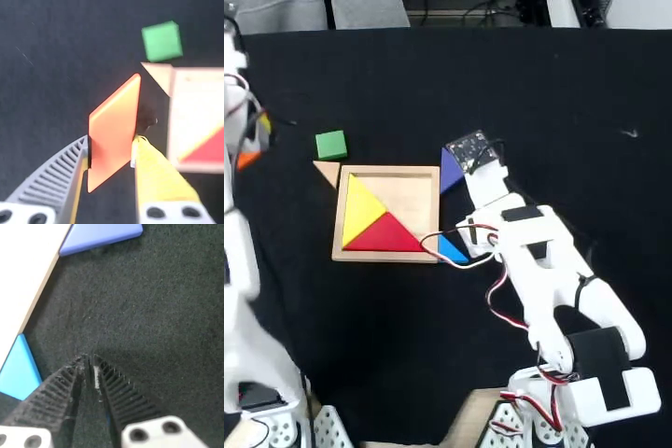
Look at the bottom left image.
### Distance of the black table at <183, 294> from the lens?
A) 0.134 metres B) 0.085 metres
A) 0.134 metres

### Distance of the light blue triangle at <16, 369> from the lens?
A) 0.121 metres B) 0.056 metres C) 0.263 metres
A) 0.121 metres

### Distance of the surface at <179, 427> from the lens?
A) 0.140 metres B) 0.078 metres
B) 0.078 metres

### Distance of the dark blue triangle at <100, 235> from the lens?
A) 0.022 metres B) 0.066 metres C) 0.116 metres D) 0.038 metres
C) 0.116 metres

### Distance of the surface at <121, 308> from the lens?
A) 0.062 metres B) 0.131 metres
B) 0.131 metres

